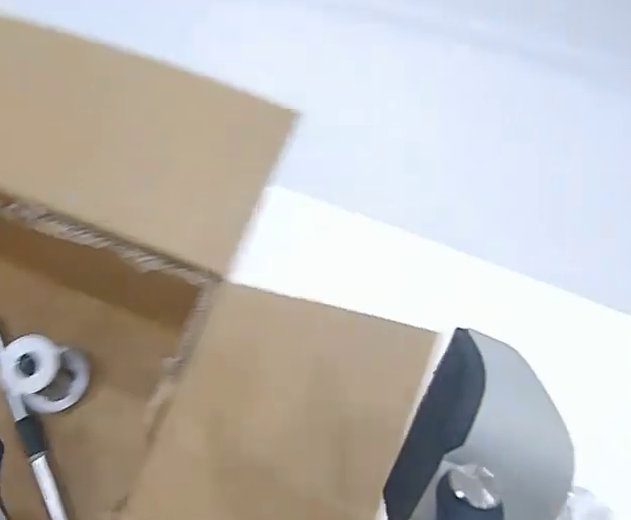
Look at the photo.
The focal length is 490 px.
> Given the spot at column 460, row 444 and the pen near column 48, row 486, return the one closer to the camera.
spot at column 460, row 444
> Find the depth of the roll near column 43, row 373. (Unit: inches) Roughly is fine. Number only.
13
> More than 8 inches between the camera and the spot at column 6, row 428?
yes
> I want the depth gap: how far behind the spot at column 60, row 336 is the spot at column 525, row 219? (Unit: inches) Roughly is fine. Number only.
33
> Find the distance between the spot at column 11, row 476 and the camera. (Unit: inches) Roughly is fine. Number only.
14
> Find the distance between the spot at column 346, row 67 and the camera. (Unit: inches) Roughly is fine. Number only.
53
